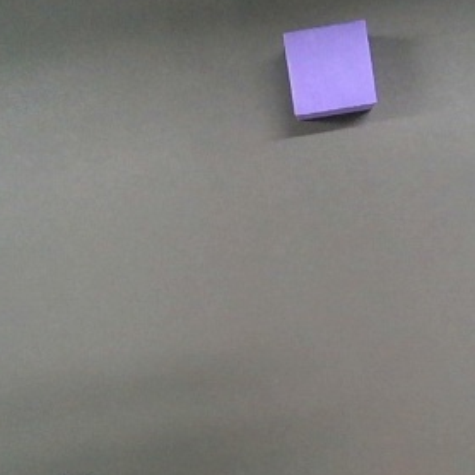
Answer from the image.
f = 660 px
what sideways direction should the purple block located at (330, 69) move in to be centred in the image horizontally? left
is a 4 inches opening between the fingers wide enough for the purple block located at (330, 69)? Yes
